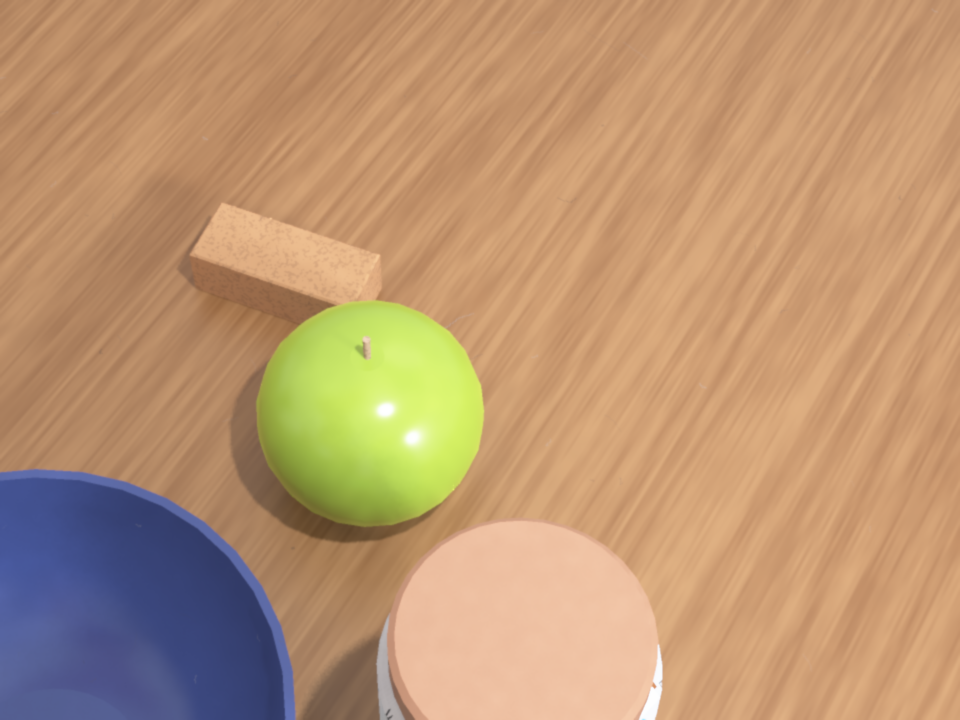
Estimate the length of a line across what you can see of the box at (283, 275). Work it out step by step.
Physical size ~ 3.4 cm
Opposite edges: (271, 313), (299, 228)
Size in pixels = sqrt((299 - 271)**2 + (313 - 228)**2) = 89 px
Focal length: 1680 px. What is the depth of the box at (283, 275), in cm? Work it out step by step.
Depth = focal length * physical size / size in pixels = 1680 * 3.4 / 89 = 64.2 cm
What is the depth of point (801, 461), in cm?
60.9
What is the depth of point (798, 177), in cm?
68.0
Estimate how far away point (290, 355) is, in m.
0.553
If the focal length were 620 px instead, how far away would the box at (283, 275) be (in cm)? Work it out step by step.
Depth = focal length * physical size / size in pixels = 620 * 3.4 / 89 = 23.7 cm
